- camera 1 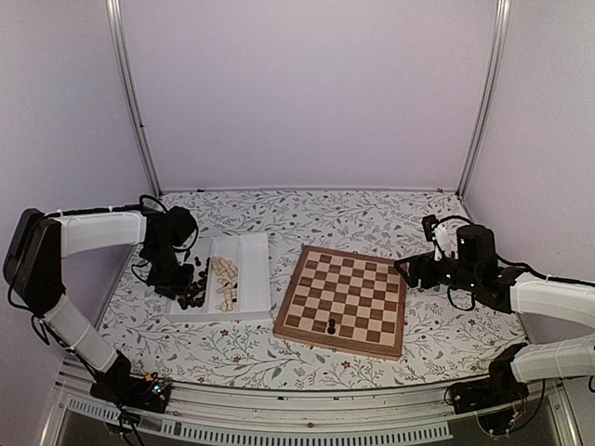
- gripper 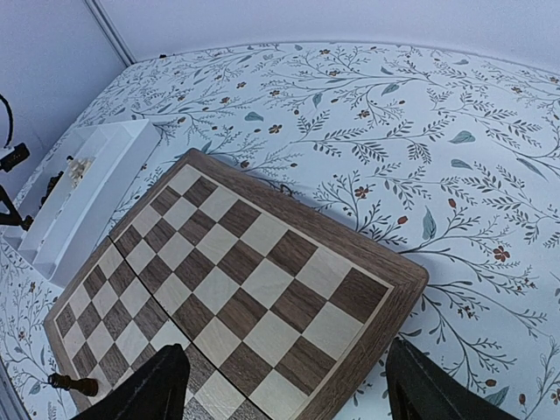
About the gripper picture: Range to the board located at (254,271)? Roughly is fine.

225 millimetres

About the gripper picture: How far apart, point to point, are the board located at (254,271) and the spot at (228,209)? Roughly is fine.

69 millimetres

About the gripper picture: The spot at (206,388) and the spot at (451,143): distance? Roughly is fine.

312 millimetres

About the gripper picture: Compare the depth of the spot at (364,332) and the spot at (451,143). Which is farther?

the spot at (451,143)

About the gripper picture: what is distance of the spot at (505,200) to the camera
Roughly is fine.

219 millimetres

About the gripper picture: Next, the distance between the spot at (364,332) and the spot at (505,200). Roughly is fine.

178 millimetres

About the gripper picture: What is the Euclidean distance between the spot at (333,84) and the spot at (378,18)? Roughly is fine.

174 millimetres

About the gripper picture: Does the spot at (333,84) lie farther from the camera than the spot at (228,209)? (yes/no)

yes

